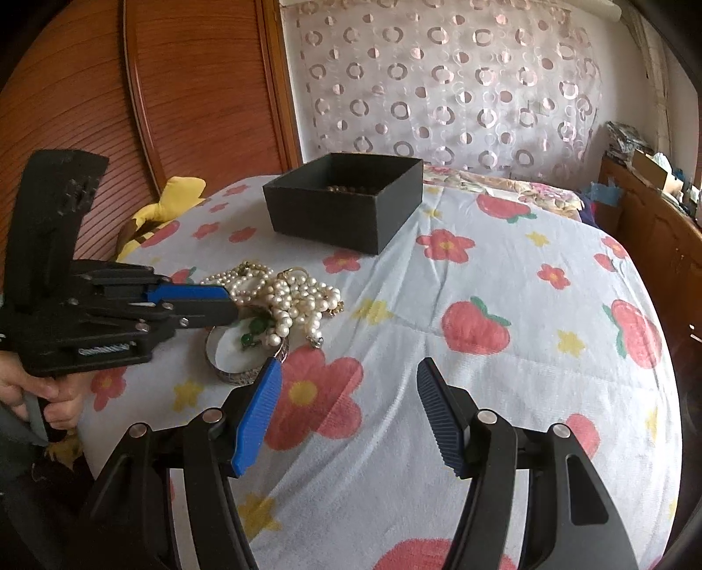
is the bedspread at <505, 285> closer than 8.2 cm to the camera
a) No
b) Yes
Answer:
a)
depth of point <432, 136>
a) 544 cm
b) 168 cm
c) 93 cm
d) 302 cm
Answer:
b)
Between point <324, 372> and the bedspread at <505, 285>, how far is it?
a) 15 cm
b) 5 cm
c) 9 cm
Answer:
a)
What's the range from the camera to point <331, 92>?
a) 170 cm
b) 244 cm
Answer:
a)
